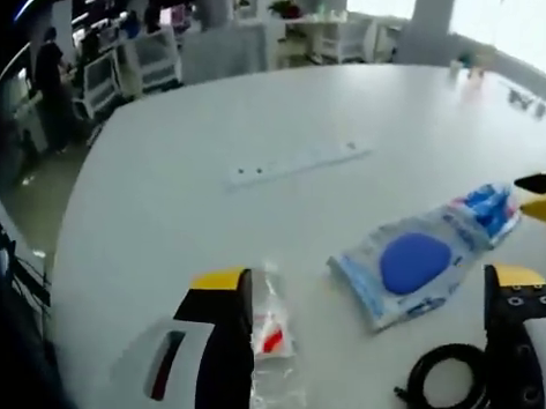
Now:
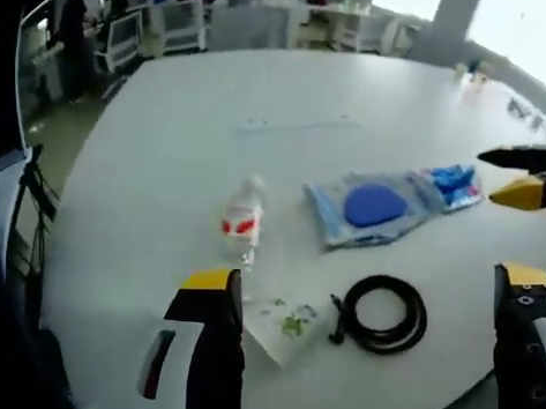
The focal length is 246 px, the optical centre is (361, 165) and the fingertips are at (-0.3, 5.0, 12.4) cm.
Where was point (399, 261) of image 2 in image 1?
[456, 323]
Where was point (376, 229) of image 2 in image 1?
[424, 292]
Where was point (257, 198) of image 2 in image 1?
[276, 297]
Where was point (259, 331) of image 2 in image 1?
out of view
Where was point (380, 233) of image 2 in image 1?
[430, 297]
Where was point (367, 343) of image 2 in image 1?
out of view
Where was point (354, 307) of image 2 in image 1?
[422, 391]
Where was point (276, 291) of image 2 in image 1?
out of view
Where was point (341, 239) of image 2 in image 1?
[388, 318]
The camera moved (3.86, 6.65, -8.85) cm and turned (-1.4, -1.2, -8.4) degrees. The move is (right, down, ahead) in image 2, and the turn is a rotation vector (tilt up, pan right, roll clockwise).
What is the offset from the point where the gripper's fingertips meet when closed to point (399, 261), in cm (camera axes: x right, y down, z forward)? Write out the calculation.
Same point in image 1: (456, 323)
Lens distortion: too large to triangulate
Estimated depth ≈ 33.7 cm
Right of the camera ≈ 5.7 cm
Down from the camera ≈ 14.0 cm
From the fingertips = (right, down, depth) - fingertips = (5.7, 14.0, 33.7) - (-0.3, 5.0, 12.4) = (6.0, 9.0, 21.3) cm
Between the fingers? no
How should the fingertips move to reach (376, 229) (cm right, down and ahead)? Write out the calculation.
Same point in image 1: (424, 292)
Lens distortion: too large to triangulate
Estimated depth ≈ 36.5 cm
Right of the camera ≈ 2.4 cm
Down from the camera ≈ 9.6 cm
From the fingertips = (right, down, depth) - fingertips = (2.4, 9.6, 36.5) - (-0.3, 5.0, 12.4) = (2.7, 4.6, 24.1) cm
Between the fingers? no
